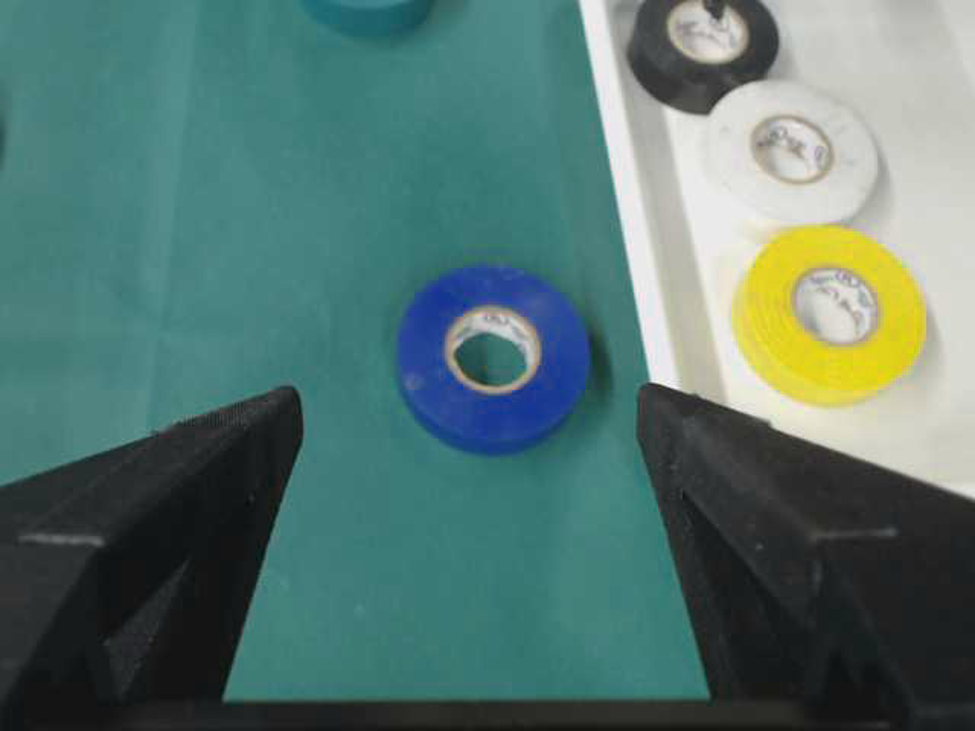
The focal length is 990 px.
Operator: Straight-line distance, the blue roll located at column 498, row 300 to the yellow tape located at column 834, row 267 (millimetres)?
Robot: 138 mm.
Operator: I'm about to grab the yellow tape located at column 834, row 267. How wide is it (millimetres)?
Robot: 71 mm.
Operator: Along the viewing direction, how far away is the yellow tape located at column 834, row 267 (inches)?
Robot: 15.8 in.
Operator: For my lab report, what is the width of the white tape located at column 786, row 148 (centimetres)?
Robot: 7.5 cm.
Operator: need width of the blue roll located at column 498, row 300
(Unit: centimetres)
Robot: 7.2 cm.
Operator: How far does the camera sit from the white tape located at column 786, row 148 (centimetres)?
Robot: 43.8 cm.
